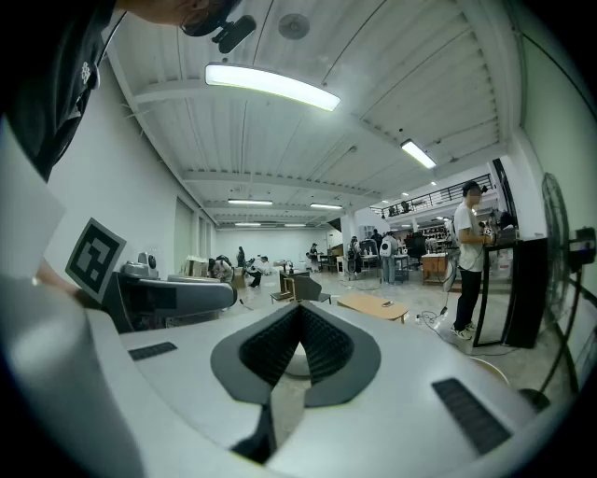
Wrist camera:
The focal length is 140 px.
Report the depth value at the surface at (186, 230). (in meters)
Roughly 3.457 meters.
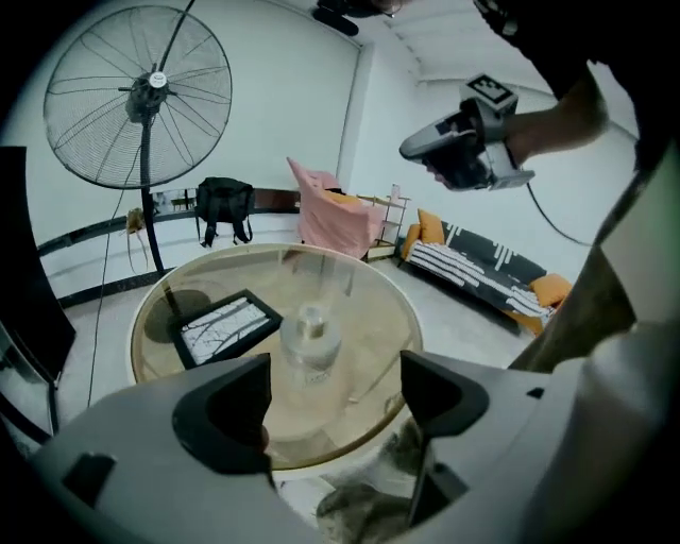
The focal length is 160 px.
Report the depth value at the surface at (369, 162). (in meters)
Roughly 1.612 meters.
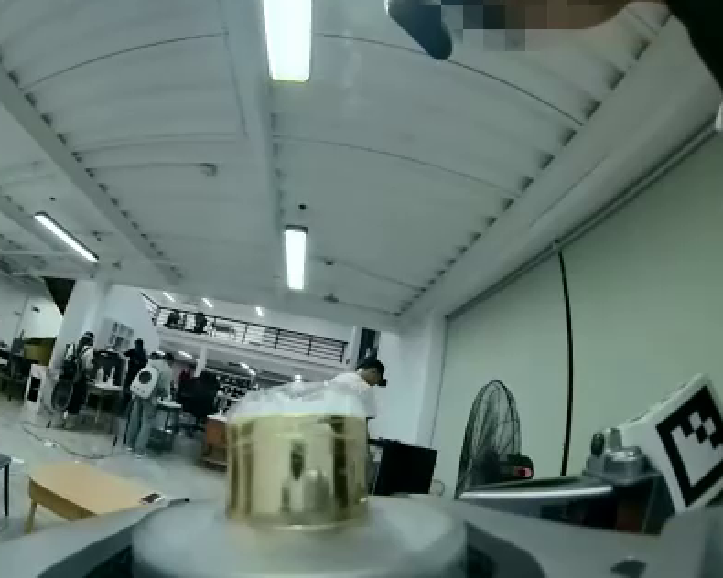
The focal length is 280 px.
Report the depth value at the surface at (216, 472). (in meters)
Roughly 2.779 meters.
